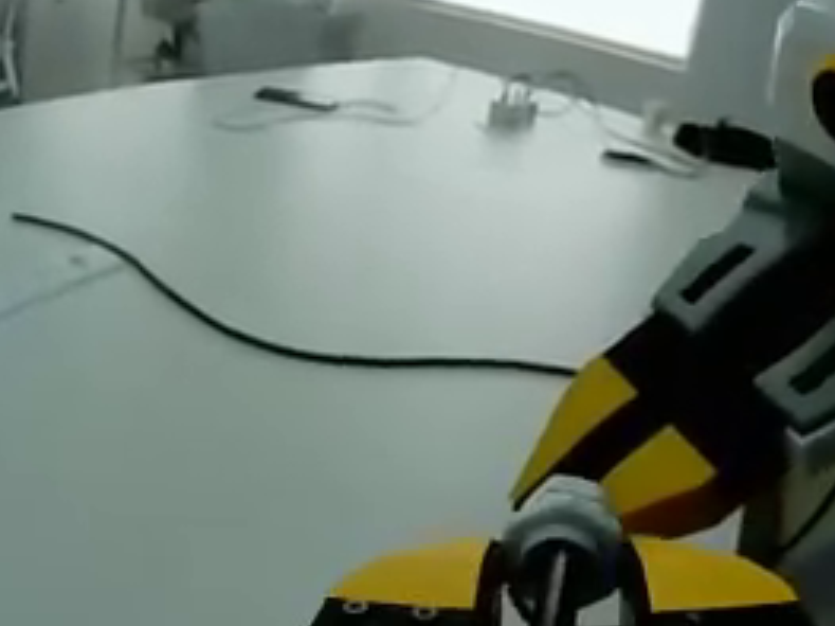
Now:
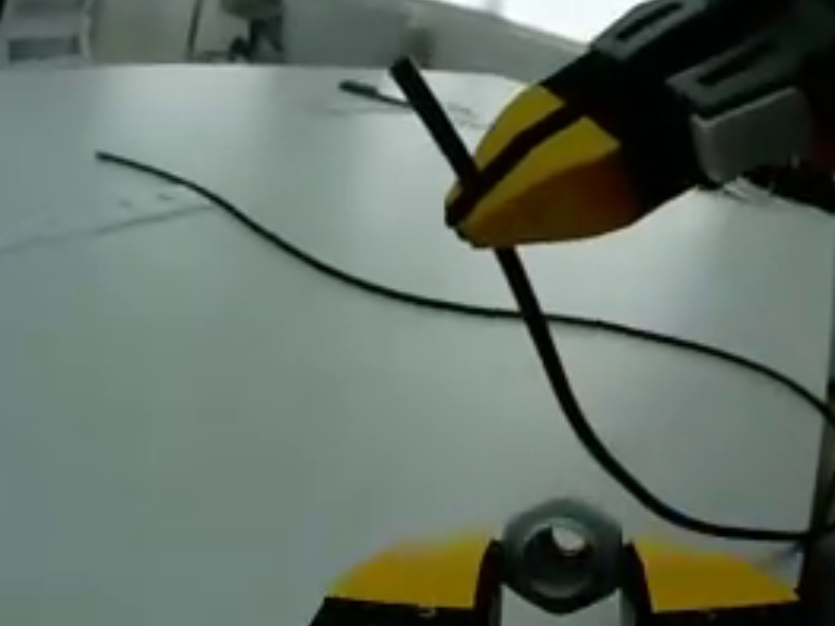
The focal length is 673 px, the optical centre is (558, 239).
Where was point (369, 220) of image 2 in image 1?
[284, 261]
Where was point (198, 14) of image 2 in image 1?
[121, 20]
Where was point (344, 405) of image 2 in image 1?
[263, 478]
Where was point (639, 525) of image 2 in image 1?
hidden
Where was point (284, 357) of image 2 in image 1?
[202, 431]
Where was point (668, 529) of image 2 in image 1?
hidden
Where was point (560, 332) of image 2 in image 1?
[480, 360]
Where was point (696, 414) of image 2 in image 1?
hidden
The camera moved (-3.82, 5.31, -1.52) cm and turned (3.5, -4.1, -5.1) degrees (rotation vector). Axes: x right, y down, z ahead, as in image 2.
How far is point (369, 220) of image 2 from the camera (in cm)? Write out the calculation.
Match in image 1: (284, 261)
Lens distortion: too large to triangulate
Depth ≈ 68.1 cm
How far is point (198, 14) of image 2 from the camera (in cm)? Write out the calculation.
Match in image 1: (121, 20)
Lens distortion: too large to triangulate
Depth ≈ 301.0 cm
